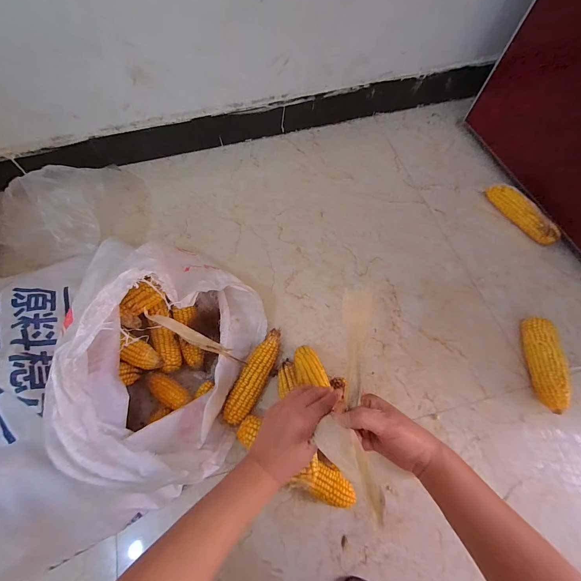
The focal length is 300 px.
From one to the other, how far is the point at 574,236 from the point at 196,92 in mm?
939

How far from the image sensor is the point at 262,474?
0.36 meters

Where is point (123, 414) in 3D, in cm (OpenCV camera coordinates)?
(-26.4, 19.2, 47.0)

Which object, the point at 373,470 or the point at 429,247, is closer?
the point at 373,470

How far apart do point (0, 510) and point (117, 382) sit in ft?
0.63

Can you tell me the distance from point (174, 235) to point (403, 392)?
614 millimetres

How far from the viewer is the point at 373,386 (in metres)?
0.61

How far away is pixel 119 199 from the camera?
757mm

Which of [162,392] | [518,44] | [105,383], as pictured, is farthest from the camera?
[518,44]

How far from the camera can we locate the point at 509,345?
67.1cm

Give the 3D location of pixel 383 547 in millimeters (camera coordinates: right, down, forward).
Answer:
(143, 404, 528)

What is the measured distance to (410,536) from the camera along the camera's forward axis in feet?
1.76

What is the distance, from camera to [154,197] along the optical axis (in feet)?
2.55

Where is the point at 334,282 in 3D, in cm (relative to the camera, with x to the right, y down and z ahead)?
(9.5, -2.3, 70.0)

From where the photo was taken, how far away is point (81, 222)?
56.6cm

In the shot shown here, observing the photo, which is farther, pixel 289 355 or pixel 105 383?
pixel 289 355

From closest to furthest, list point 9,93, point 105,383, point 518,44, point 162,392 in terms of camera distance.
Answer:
point 105,383 < point 162,392 < point 9,93 < point 518,44

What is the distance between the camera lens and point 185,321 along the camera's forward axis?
0.60m

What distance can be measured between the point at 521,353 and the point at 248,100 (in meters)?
0.85

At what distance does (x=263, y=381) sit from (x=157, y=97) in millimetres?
702

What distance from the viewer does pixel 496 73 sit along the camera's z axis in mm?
756

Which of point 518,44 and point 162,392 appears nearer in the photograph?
point 162,392

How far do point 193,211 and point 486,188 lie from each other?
2.474ft
